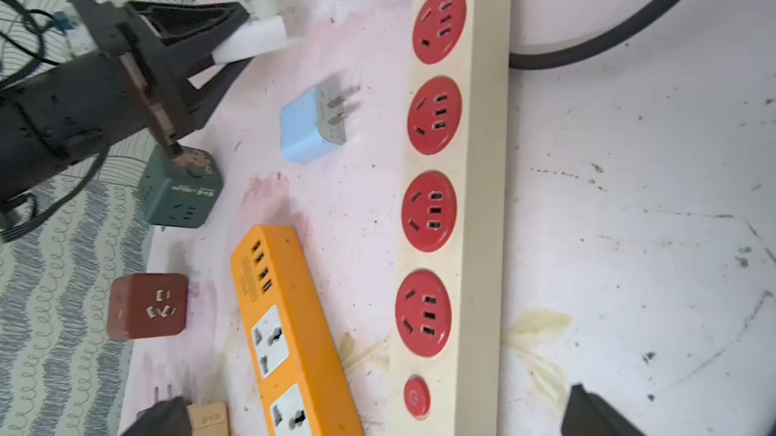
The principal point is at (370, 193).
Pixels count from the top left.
<question>How many mm is the cream power strip from the camera along each axis? The axes are x right, y down, z forward; give signed x, y, z.</question>
<answer>(33, 69, 184)</answer>
<question>Roughly where is the plug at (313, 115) relative to the camera, in mm? Use x right, y down, z forward for the axes and give x, y, z.</question>
<answer>(-40, -46, 291)</answer>
